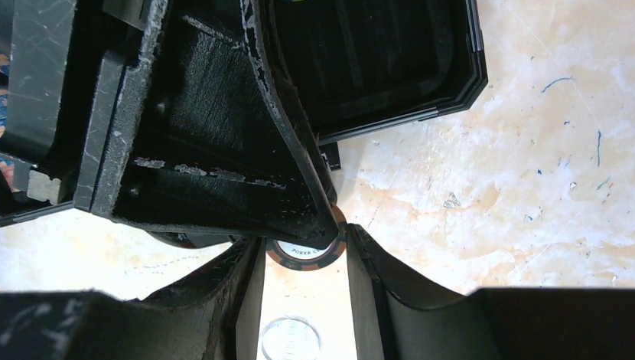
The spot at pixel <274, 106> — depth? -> It's roughly 9.0 centimetres from the lens.
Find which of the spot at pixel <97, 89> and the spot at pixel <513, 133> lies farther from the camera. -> The spot at pixel <513, 133> is farther.
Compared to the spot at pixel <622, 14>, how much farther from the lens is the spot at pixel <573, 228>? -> 3.8 centimetres more distance.
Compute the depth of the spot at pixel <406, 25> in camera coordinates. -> Somewhere near 19.6 centimetres.
